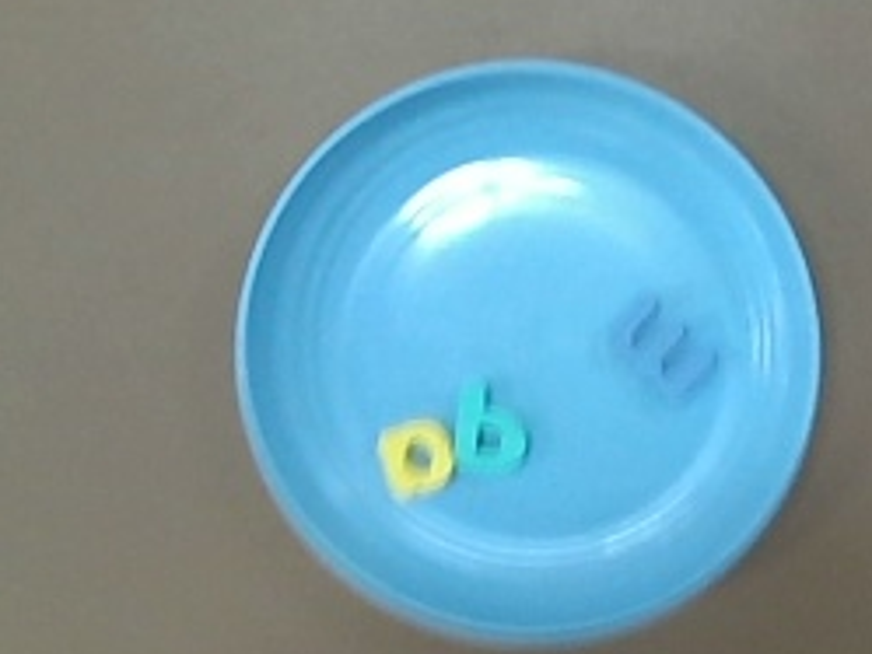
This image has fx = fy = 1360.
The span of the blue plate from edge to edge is 7.8 in.
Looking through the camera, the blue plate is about 18.7 in away.
